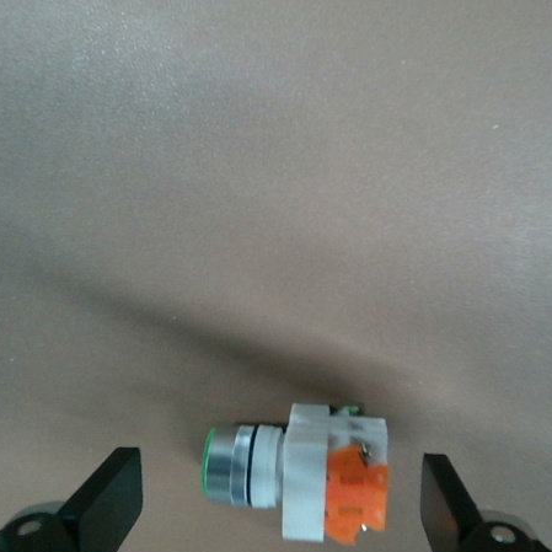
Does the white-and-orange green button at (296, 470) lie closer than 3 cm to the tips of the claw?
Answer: yes
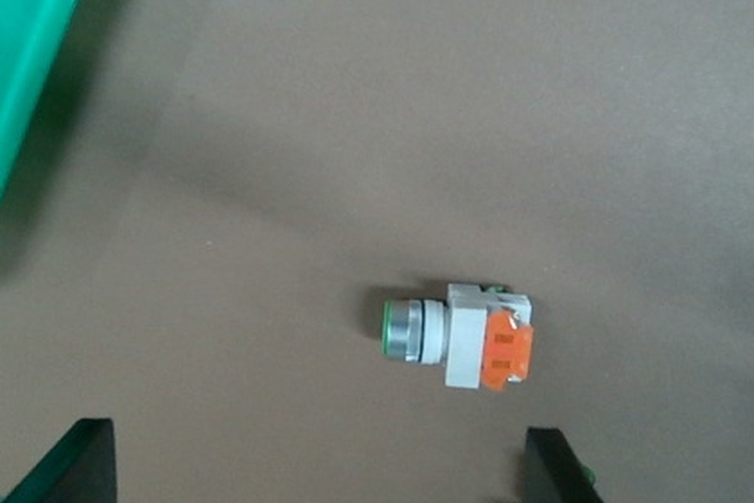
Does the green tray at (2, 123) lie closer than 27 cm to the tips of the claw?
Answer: yes
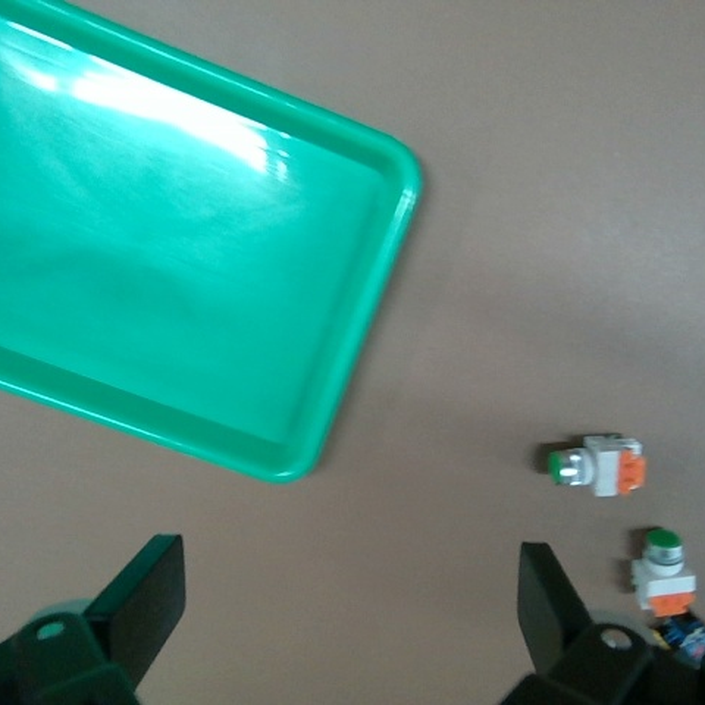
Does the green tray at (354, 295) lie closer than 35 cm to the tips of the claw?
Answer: yes
